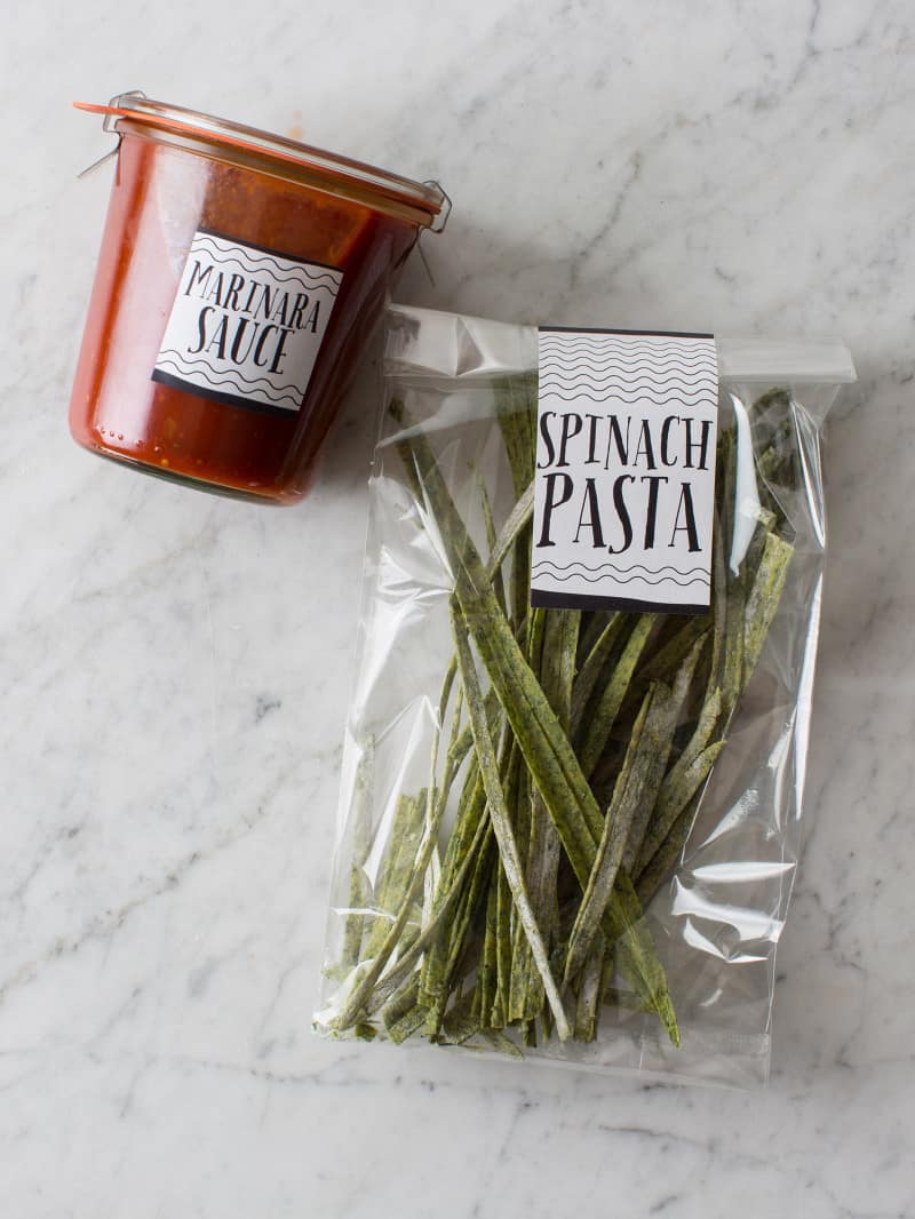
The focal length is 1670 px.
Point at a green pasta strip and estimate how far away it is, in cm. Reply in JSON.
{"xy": [536, 733], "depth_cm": 53.1}
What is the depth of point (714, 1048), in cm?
55.4
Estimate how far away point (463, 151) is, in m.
0.61
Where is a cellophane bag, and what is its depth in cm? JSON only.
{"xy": [571, 734], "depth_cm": 53.8}
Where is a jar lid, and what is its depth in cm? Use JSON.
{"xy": [275, 158], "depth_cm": 51.7}
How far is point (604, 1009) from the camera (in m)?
0.55
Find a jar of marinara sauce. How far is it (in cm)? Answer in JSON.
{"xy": [235, 297], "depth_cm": 52.5}
